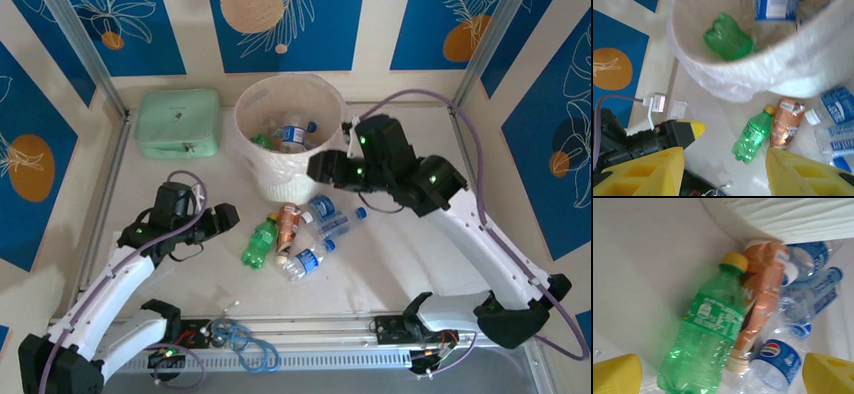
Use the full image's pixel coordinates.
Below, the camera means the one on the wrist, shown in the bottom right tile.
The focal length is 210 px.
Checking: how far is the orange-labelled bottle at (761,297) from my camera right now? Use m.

0.247 m

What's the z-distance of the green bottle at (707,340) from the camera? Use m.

0.199 m

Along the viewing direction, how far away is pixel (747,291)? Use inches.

9.8 in

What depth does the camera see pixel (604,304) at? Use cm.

19.2 cm

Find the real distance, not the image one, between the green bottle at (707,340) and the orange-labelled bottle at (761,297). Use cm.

8.5 cm

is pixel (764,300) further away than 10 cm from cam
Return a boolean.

True

